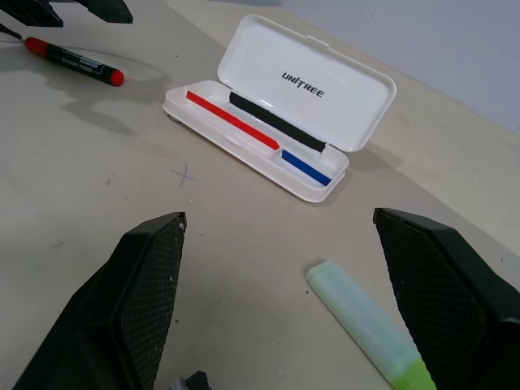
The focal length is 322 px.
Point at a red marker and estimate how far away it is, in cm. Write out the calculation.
Pixel: (73, 61)
Endpoints: (23, 41), (124, 81)
Span in the image = √((124 − 23)² + (81 − 41)²) = 109 px
Actual span ≈ 12.4 cm
Depth = focal length × actual span / span in the image = 322 × 12.4 / 109 = 36.6 cm
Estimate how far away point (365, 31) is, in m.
0.752
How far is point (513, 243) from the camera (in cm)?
32.5
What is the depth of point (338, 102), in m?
0.365
